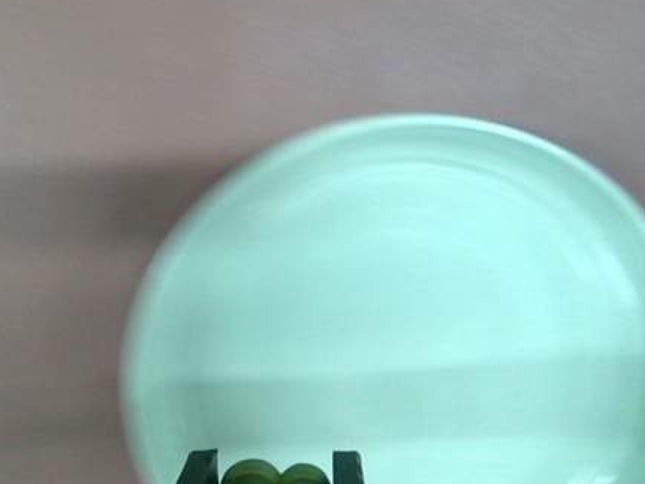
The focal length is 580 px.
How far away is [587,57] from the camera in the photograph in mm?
205

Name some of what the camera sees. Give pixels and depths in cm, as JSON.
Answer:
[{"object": "mint plate", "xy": [428, 343], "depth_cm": 21.9}]

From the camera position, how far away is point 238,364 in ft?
0.723

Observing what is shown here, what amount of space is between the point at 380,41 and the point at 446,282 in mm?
89

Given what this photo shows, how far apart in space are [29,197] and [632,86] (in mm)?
222

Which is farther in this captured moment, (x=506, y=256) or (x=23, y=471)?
(x=23, y=471)

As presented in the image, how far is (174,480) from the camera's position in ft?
0.688

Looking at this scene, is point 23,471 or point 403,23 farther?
point 23,471

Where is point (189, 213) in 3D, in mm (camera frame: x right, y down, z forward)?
(-50, -10, 216)

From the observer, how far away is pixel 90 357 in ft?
0.742

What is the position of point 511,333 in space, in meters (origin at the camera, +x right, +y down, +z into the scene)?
(0.071, 0.035, 0.218)

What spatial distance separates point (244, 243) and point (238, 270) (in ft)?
0.035

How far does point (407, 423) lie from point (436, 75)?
131mm

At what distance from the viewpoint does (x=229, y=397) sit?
22.2cm

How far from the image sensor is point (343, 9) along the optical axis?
20.3 cm

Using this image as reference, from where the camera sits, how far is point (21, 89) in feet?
0.685

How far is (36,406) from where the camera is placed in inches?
9.06

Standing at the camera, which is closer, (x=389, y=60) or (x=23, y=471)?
(x=389, y=60)
